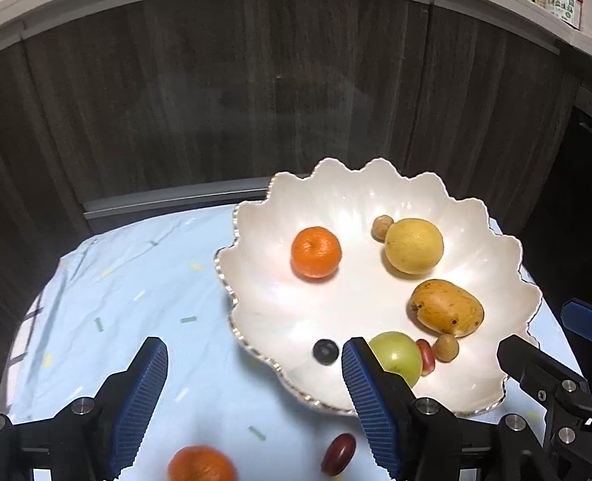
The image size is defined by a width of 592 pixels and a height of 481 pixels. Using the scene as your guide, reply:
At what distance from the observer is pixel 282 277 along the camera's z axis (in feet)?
0.986

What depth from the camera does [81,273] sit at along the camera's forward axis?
0.973 ft

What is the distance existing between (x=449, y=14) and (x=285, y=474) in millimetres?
602

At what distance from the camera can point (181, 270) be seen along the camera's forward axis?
31.3 centimetres

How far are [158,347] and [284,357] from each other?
14.2 cm

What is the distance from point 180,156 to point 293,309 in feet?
1.048

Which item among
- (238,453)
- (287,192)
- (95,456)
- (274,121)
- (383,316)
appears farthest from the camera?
(274,121)

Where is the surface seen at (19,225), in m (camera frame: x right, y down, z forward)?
(-0.527, -0.039, 0.459)

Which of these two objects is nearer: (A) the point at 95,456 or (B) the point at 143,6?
(A) the point at 95,456

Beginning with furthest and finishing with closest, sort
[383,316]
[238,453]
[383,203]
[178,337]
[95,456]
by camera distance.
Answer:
[383,203] > [383,316] > [178,337] > [238,453] > [95,456]

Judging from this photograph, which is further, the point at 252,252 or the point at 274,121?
the point at 274,121

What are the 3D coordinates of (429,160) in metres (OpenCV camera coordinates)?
(0.255, -0.152, 0.566)

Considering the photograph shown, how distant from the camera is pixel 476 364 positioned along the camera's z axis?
9.16 inches

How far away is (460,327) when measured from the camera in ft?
0.806

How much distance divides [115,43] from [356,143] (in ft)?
1.308

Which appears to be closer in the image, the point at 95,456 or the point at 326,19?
the point at 95,456

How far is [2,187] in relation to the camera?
39.9 centimetres

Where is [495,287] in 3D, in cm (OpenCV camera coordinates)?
(19.9, 4.2, 27.6)

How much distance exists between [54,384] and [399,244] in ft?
1.108

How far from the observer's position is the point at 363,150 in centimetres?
52.9

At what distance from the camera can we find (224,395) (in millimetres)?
226

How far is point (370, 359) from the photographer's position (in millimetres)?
101

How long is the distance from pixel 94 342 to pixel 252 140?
0.360m
